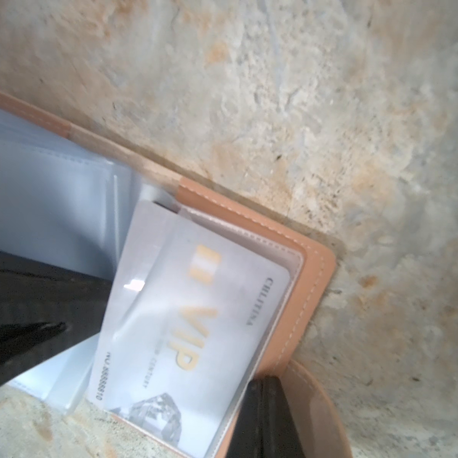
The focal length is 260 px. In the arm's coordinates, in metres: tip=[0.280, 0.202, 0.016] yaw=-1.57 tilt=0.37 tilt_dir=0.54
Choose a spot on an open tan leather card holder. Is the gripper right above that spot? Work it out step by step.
Open tan leather card holder: pixel (309, 285)
Where the gripper would land: (269, 377)
Error right in the image ≈ 0.014 m
Error up in the image ≈ 0.037 m
Image right, in the arm's axes = (cos(yaw), sin(yaw)) = (cos(-1.57), sin(-1.57)) = (0.001, -1.000)
Image up, in the arm's axes = (-sin(yaw), cos(yaw)) = (1.000, 0.001)
Move = error right · image right + error up · image up = 0.014 · (0.001, -1.000) + 0.037 · (1.000, 0.001) = (0.037, -0.014) m
New position = tip + move = (0.280, 0.202) + (0.037, -0.014) = (0.317, 0.188) m
Length of the move = √(0.037² + (-0.014)²) = 0.040 m
Lined up (within 0.02 m)? 0.040 ≥ 0.02, so no
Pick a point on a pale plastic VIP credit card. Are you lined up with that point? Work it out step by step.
Pale plastic VIP credit card: pixel (194, 325)
Where the gripper would land: (269, 377)
Error right in the image ≈ -0.027 m
Error up in the image ≈ 0.021 m
Image right, in the arm's axes = (cos(yaw), sin(yaw)) = (cos(-1.57), sin(-1.57)) = (0.001, -1.000)
Image up, in the arm's axes = (-sin(yaw), cos(yaw)) = (1.000, 0.001)
Move = error right · image right + error up · image up = -0.027 · (0.001, -1.000) + 0.021 · (1.000, 0.001) = (0.021, 0.027) m
New position = tip + move = (0.280, 0.202) + (0.021, 0.027) = (0.301, 0.229) m
Length of the move = √(0.021² + 0.027²) = 0.034 m
Lined up (within 0.02 m)? 0.034 ≥ 0.02, so no
